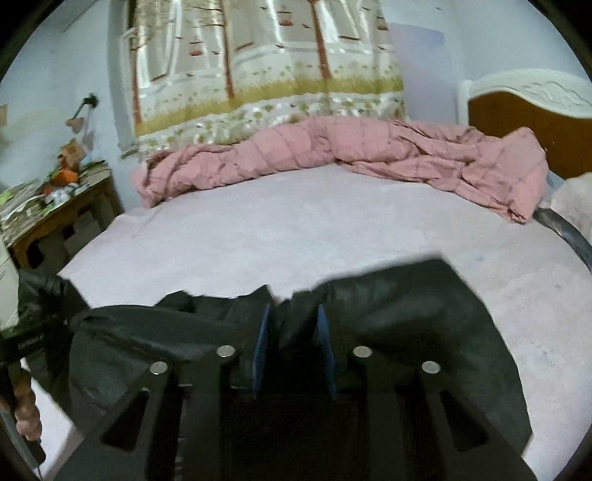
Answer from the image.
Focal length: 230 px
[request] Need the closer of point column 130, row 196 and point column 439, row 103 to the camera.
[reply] point column 439, row 103
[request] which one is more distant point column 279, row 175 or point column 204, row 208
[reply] point column 279, row 175
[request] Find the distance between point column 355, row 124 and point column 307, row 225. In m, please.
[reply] 0.562
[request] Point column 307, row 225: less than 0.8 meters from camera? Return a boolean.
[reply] True
